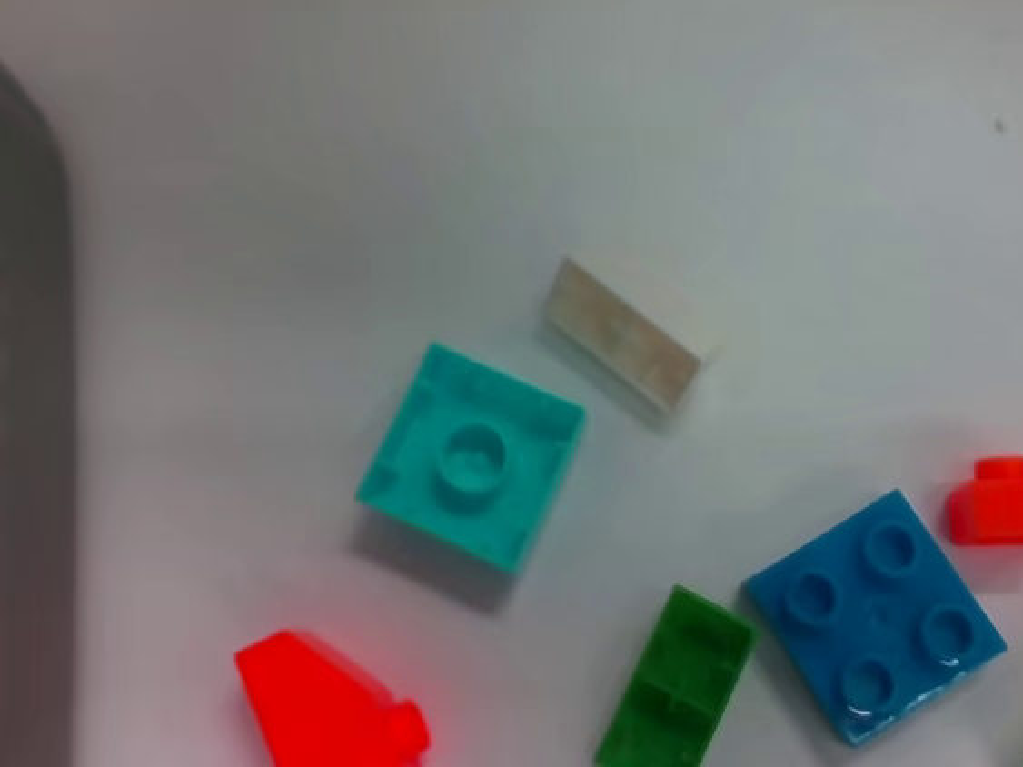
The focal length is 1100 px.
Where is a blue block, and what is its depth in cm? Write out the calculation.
Location: (873, 617)
Opposite edges: (797, 669), (951, 563)
Apparent size = √((951 − 797)² + (669 − 563)²) = 187 px
Physical size ≈ 3.1 cm
Depth = focal length × physical size ÷ apparent size = 1100 × 3.1 ÷ 187 = 18.2 cm
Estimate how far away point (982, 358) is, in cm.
20.6
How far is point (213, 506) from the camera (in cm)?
20.7
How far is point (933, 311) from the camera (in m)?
0.208
